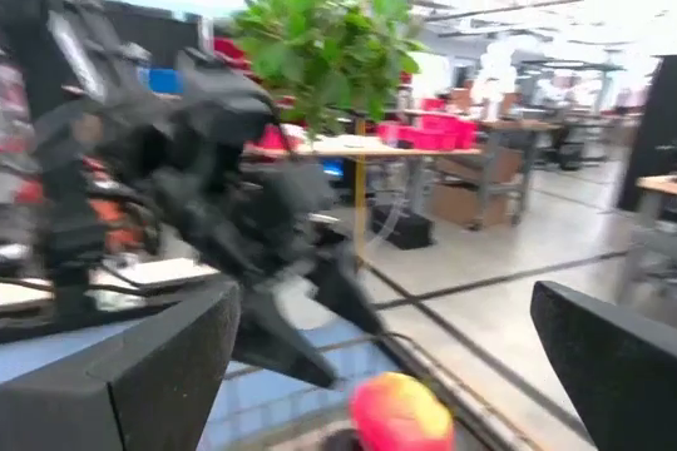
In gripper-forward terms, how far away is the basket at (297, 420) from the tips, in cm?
22.4 cm
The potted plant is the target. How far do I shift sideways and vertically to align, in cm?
left 3.0 cm and up 8.3 cm
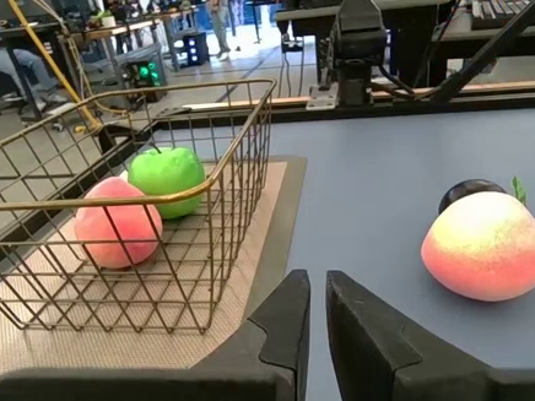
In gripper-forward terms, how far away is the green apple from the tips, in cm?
30.9 cm
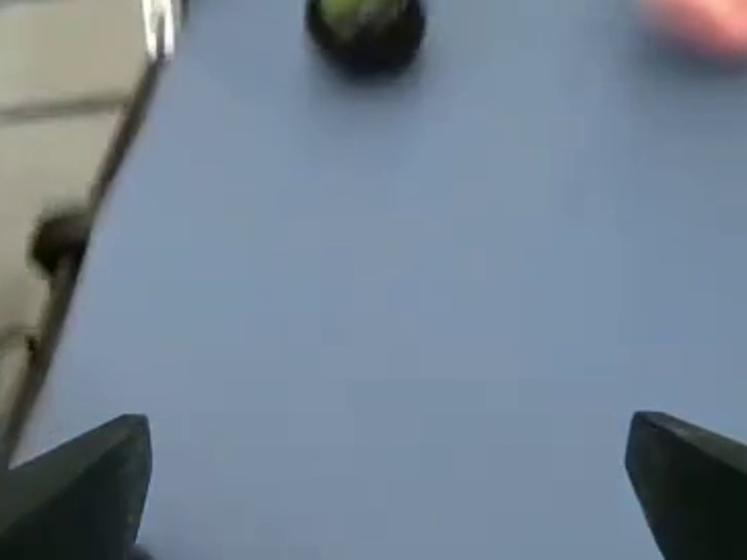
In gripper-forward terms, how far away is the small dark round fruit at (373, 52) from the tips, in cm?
26.0 cm
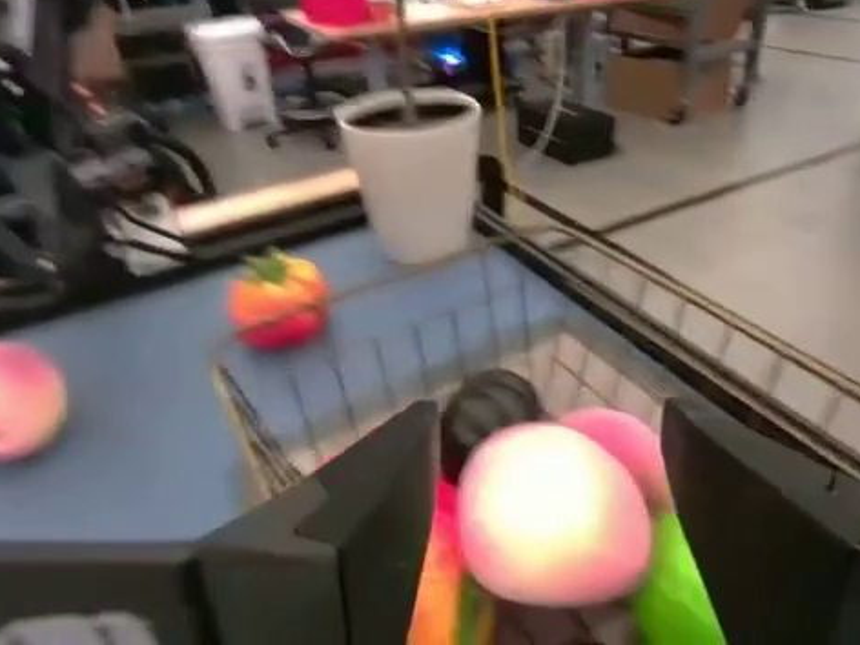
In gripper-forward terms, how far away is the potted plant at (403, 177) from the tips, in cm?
42.0 cm
